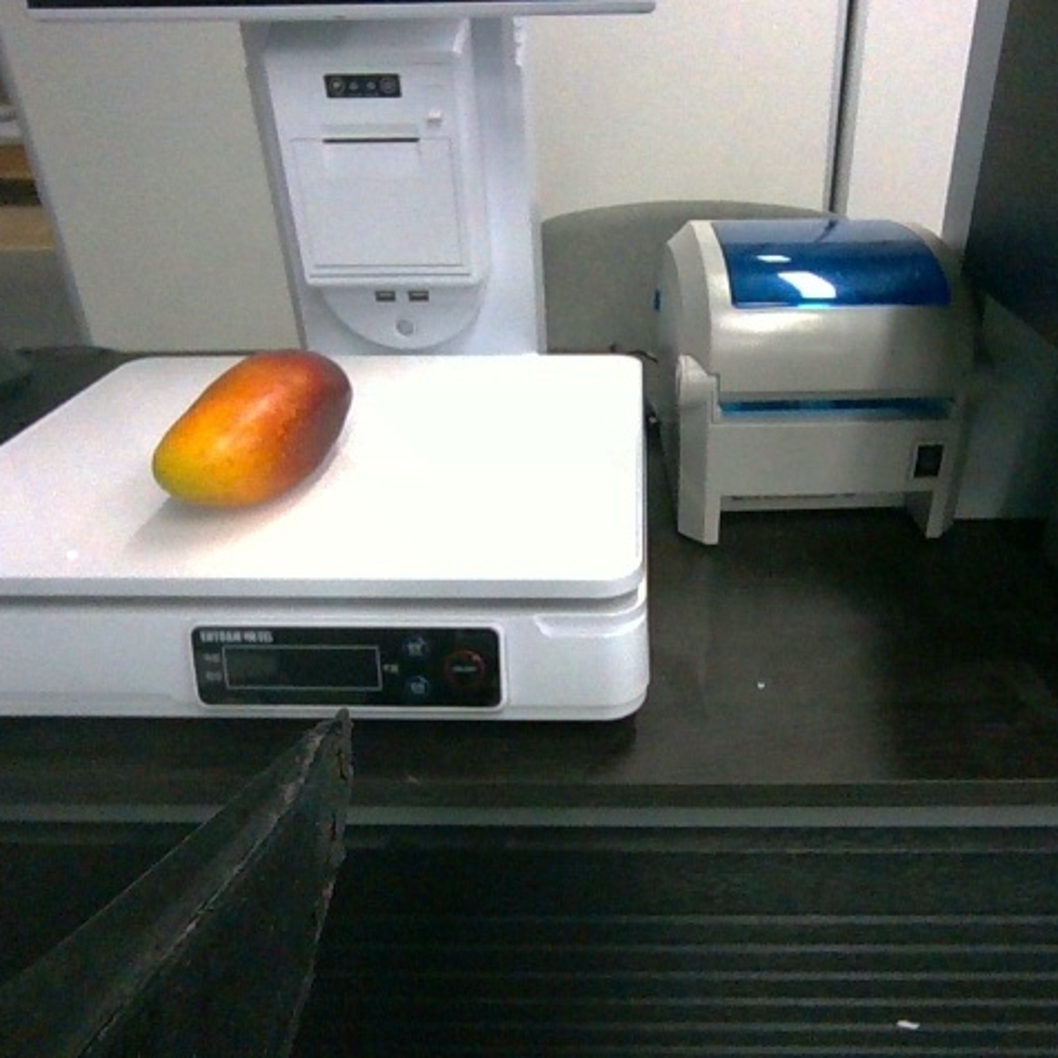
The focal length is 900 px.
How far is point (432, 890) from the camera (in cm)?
41.5
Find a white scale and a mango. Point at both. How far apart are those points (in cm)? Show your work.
White scale: pixel (125, 590), depth: about 37.3 cm
Mango: pixel (263, 425), depth: about 40.3 cm
Difference across the image: about 8.6 cm
Depth difference = 40.3 - 37.3 = 3.0 cm
Distance = sqrt(difference across the image^2 + depth difference^2) = sqrt(8.6^2 + 3.0^2) = 9.1 cm
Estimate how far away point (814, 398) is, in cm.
51.8
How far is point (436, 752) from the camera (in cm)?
40.3
